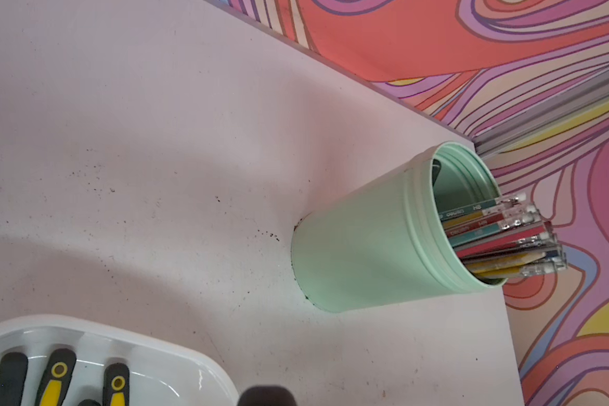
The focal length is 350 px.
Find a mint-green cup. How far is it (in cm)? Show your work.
Location: (372, 253)
Endpoints: (388, 173), (406, 300)
Apparent span = √((406 - 388)² + (300 - 173)²) = 128 px
True span ≈ 9.4 cm
Distance from the camera = focal length × true span / apparent span = 350 × 9.4 / 128 = 25.7 cm
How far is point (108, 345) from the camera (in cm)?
22.1
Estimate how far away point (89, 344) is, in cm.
22.5
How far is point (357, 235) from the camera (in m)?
0.278
